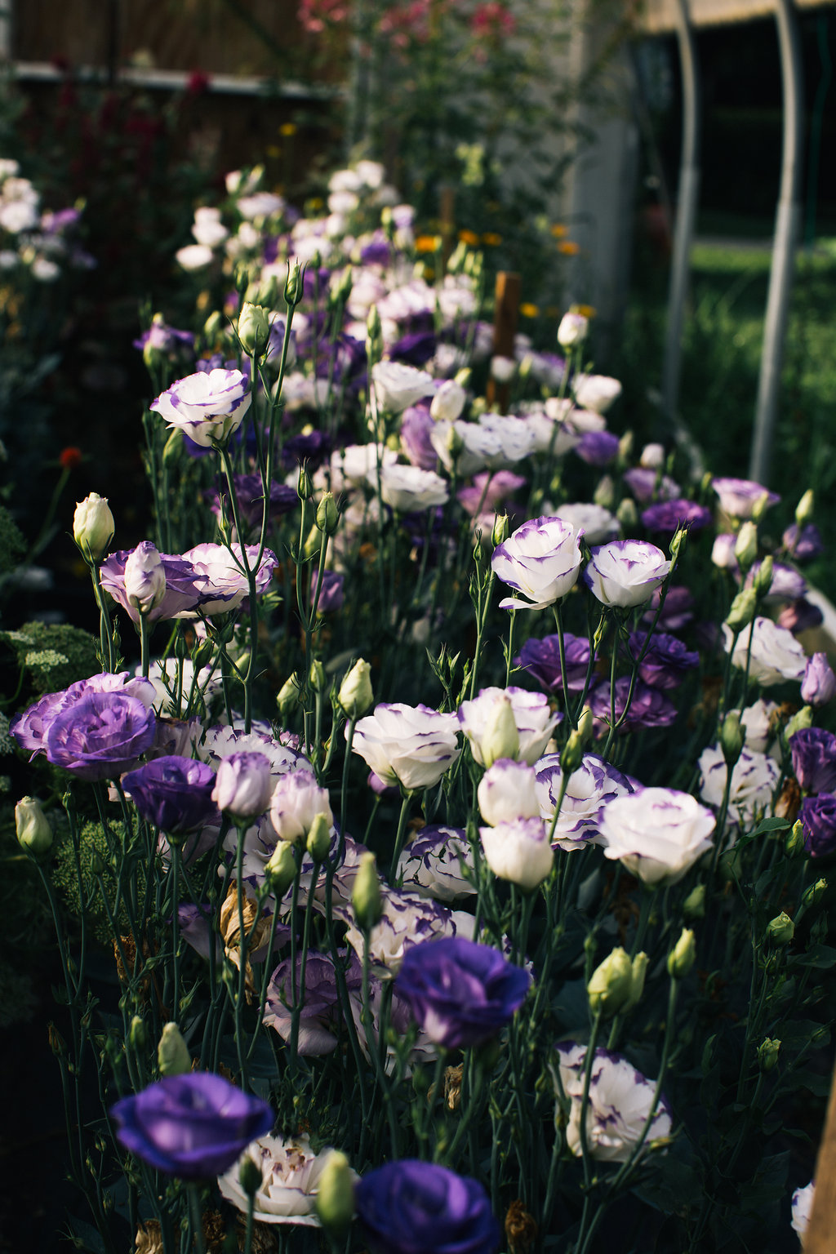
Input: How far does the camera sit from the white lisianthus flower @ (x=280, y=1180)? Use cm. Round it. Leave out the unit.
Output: 78
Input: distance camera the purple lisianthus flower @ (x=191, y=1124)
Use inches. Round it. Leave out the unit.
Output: 25
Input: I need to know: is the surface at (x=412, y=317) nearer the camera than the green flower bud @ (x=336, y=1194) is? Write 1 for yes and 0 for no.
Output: 0
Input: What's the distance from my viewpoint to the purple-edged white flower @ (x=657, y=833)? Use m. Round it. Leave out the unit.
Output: 0.77
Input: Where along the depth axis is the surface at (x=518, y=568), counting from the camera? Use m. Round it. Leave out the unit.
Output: 0.90
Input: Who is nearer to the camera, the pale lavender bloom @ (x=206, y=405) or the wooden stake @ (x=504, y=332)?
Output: pale lavender bloom
